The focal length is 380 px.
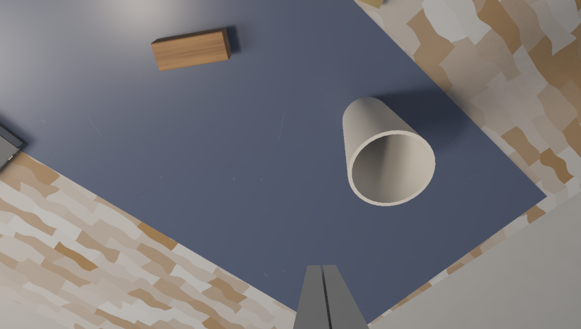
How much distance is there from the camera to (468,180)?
1.363 feet

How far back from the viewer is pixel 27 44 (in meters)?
0.337

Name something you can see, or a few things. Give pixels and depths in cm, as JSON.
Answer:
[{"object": "cup", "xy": [386, 157], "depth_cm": 35.2}, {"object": "block", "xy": [192, 49], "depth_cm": 32.1}]

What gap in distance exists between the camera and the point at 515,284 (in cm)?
143.1

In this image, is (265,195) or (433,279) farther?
(433,279)

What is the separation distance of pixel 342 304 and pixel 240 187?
1.048ft

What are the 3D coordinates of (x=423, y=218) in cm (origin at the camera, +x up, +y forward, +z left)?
(-6.2, 44.0, -15.2)

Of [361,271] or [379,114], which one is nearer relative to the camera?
[379,114]

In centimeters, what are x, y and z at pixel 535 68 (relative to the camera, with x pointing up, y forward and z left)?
(8.9, 35.8, -22.8)

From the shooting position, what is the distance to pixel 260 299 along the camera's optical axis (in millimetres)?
498

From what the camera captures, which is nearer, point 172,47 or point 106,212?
point 172,47

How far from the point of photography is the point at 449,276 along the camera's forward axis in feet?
4.603

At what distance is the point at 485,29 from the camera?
34.0cm

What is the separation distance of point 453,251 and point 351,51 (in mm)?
278

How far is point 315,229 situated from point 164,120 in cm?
20.4

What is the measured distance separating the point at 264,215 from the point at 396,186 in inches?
6.61

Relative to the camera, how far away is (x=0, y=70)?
1.141 feet

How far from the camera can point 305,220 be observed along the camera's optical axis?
1.433 feet
